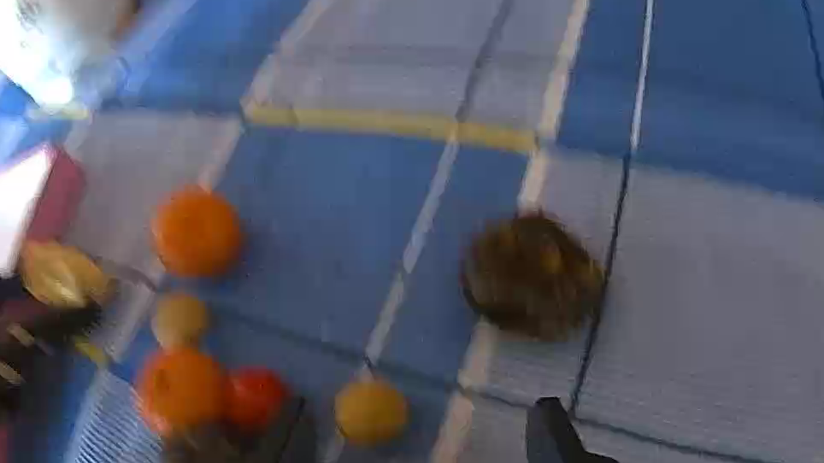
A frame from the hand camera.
Operator: left or right: which way must the cherry tomato near <257, 390> shift to be centred horizontally in the frame?
A) left
B) right
Robot: B
Operator: Given the location of the cherry tomato near <257, 390>, what camera-frame translation (left/right, up/down, forward/back) would bring the yellow fruit near <371, 410> to it?
A) left by 4 centimetres, then up by 0 centimetres, then forward by 1 centimetre
B) right by 4 centimetres, then up by 0 centimetres, then forward by 1 centimetre
Robot: A
Operator: Is the yellow fruit near <371, 410> broader than 4 centimetres?
A) Yes
B) No
Robot: B
